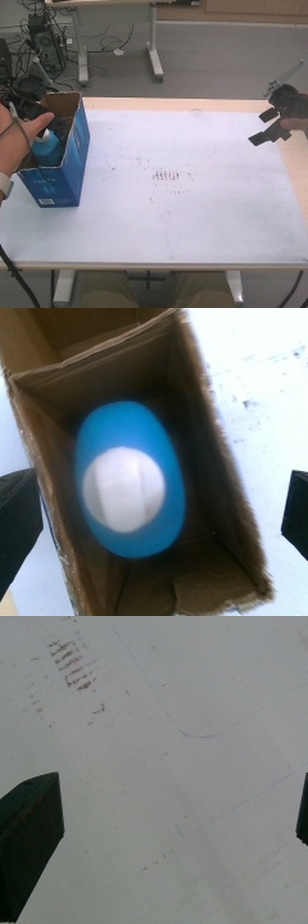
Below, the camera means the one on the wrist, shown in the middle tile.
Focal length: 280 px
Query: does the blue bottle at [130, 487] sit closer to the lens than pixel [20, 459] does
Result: yes
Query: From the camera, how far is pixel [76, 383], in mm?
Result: 169
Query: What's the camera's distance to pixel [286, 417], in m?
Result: 0.306
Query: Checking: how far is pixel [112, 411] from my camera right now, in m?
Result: 0.139
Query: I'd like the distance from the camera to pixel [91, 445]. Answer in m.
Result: 0.127
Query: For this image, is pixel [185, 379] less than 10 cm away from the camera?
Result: no
